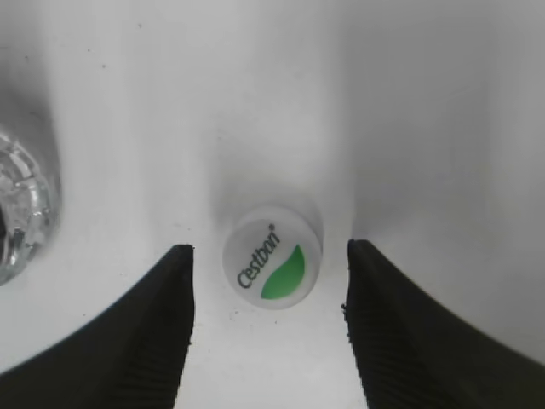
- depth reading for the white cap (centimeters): 12.8
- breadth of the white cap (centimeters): 3.1
